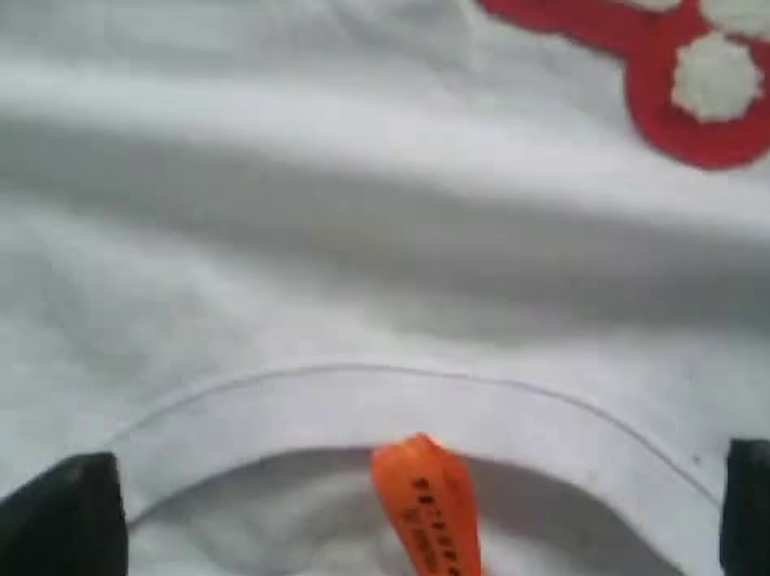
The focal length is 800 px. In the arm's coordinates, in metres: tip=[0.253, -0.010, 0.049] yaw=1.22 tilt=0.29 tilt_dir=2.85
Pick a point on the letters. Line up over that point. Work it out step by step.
Letters: pixel (709, 21)
Where the gripper would land: (424, 408)
Gap right in the picture ≈ 0.064 m
Gap up in the picture ≈ 0.089 m
Picture right, in the arm's axes = (cos(yaw), sin(yaw)) = (cos(1.22), sin(1.22)) = (0.344, 0.939)
Picture up, in the arm's axes = (-sin(yaw), cos(yaw)) = (-0.939, 0.344)
Move = gap right · picture right + gap up · picture up = 0.064 · (0.344, 0.939) + 0.089 · (-0.939, 0.344) = (-0.062, 0.091) m
Target = tip + move = (0.253, -0.010) + (-0.062, 0.091) = (0.191, 0.081) m
Distance to move = √((-0.062)² + 0.091²) = 0.110 m
Lined up already (within 0.02 m)? 0.110 ≥ 0.02, so no
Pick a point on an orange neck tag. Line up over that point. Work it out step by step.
Orange neck tag: pixel (432, 524)
Where the gripper would land: (424, 408)
Gap right in the picture ≈ 0.002 m
Gap up in the picture ≈ -0.026 m
Picture right, in the arm's axes = (cos(yaw), sin(yaw)) = (cos(1.22), sin(1.22)) = (0.344, 0.939)
Picture up, in the arm's axes = (-sin(yaw), cos(yaw)) = (-0.939, 0.344)
Move = gap right · picture right + gap up · picture up = 0.002 · (0.344, 0.939) + (-0.026) · (-0.939, 0.344) = (0.025, -0.007) m
Target = tip + move = (0.253, -0.010) + (0.025, -0.007) = (0.278, -0.017) m
Distance to move = √(0.025² + (-0.007)²) = 0.026 m
Lined up already (within 0.02 m)? 0.026 ≥ 0.02, so no
